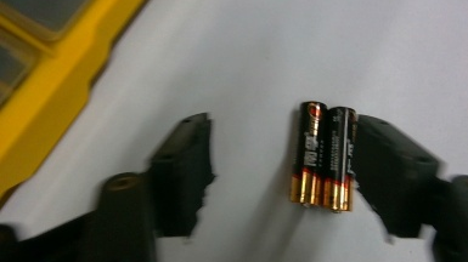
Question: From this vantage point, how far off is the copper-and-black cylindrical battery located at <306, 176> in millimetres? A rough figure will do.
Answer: 118 mm

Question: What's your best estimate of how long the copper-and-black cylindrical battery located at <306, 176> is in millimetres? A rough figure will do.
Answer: 47 mm

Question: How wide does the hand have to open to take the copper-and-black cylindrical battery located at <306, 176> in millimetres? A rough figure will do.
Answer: 11 mm

